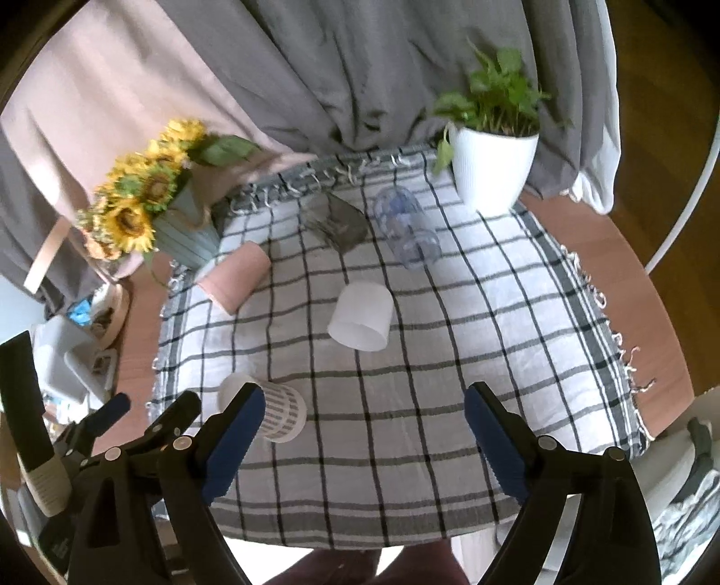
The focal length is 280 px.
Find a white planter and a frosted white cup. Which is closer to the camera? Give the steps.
White planter: at (491, 165), depth ≈ 32.1 cm
Frosted white cup: at (361, 319), depth ≈ 28.6 cm
Compare the depths: 28.6 < 32.1
Closer to the camera: frosted white cup
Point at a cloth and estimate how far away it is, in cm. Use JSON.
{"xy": [383, 465], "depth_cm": 26.5}
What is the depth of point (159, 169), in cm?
27.7
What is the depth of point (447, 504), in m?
0.230
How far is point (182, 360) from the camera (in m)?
0.379
